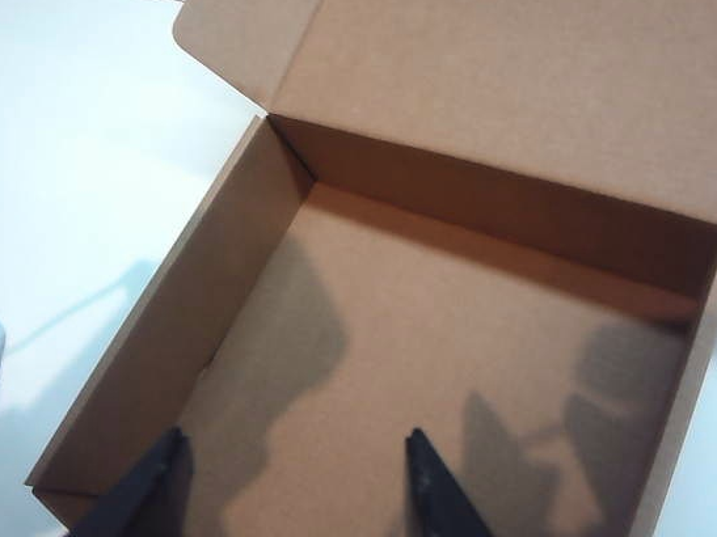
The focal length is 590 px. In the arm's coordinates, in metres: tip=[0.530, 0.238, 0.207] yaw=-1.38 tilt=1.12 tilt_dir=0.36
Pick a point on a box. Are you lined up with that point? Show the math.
Box: at (464, 239)
Going straight down, the gripper lands at: (476, 529)
Error right in the image ~ 0.006 m (as if seen from straight overhead; perspective puts the point's pixel left of the landing spot)
Error up in the image ~ 0.122 m
Image right, in the arm's axes = (cos(yaw), sin(yaw)) = (cos(-1.38), sin(-1.38)) = (0.190, -0.982)
Image up, in the arm's axes = (-sin(yaw), cos(yaw)) = (0.982, 0.190)
Move = error right * image right + error up * image up = 0.006 * (0.190, -0.982) + 0.122 * (0.982, 0.190) = (0.121, 0.017) m
Goal = tip + move = (0.530, 0.238) + (0.121, 0.017) = (0.651, 0.255) m
Length of the move = sqrt(0.121**2 + 0.017**2) = 0.122 m
Lined up (within 0.02 m)? 0.122 >= 0.02, so no
